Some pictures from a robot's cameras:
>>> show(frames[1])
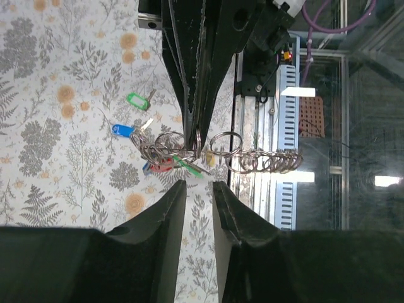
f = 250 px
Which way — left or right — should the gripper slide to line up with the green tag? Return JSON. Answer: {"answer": "left"}
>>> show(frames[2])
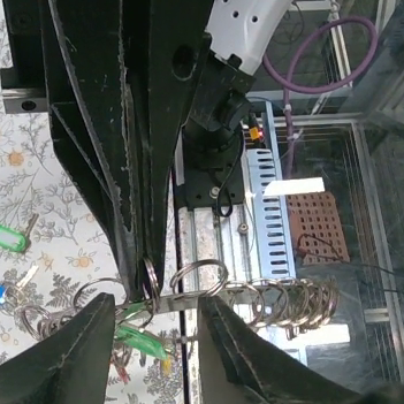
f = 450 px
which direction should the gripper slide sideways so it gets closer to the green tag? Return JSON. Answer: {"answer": "left"}
